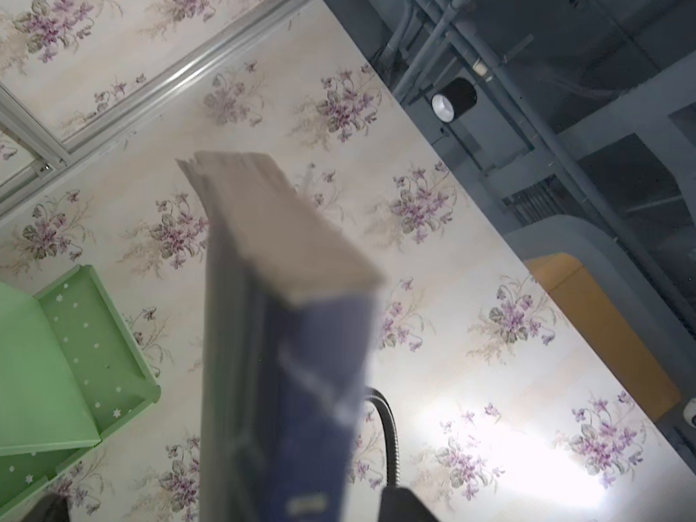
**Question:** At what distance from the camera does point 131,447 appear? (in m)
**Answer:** Roughly 0.667 m.

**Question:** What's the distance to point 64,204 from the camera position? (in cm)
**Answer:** The depth is 68.0 cm.

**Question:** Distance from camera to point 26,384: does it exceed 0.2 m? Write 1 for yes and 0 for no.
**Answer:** 1

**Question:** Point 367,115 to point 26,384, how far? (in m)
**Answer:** Close to 0.676 m.

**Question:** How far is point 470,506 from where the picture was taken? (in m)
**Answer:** Somewhere near 0.787 m.

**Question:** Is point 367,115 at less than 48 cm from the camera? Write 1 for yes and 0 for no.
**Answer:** 0

